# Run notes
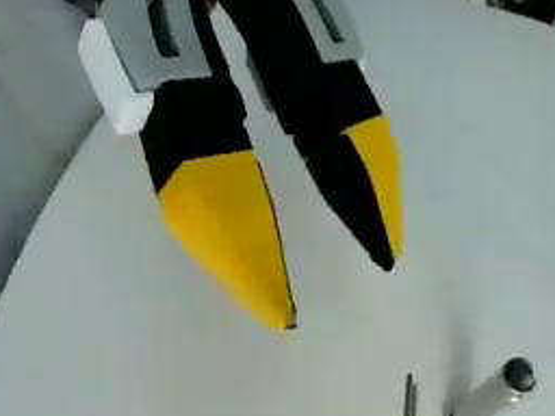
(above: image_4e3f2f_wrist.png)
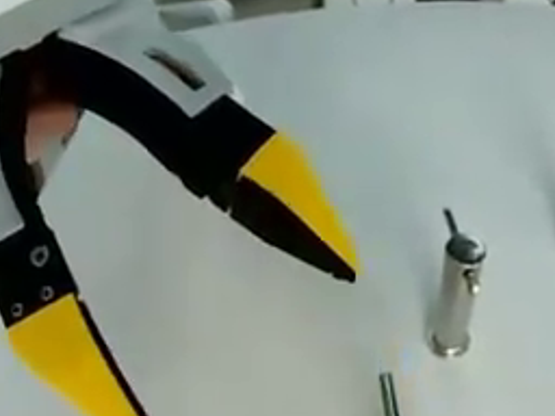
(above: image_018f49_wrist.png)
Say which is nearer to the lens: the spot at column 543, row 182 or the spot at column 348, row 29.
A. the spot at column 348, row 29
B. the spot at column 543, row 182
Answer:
B. the spot at column 543, row 182
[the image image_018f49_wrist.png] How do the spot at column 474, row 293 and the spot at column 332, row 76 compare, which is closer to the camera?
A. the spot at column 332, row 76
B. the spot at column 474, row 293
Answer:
B. the spot at column 474, row 293
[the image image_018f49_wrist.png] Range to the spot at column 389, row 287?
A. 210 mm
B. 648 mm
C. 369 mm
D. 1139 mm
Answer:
A. 210 mm
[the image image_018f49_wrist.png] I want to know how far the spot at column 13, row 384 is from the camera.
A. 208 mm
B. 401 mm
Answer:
A. 208 mm
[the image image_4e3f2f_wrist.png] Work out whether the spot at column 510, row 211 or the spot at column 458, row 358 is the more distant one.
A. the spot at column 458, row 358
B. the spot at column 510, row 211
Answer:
B. the spot at column 510, row 211
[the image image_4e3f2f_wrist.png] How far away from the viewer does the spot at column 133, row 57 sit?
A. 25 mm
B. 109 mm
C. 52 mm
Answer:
B. 109 mm
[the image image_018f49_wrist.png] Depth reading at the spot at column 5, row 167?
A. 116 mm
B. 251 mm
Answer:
A. 116 mm
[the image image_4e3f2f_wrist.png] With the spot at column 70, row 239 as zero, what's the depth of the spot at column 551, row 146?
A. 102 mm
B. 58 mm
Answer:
B. 58 mm
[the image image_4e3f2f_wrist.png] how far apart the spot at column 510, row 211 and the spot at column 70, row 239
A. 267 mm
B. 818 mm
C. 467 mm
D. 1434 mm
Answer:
A. 267 mm
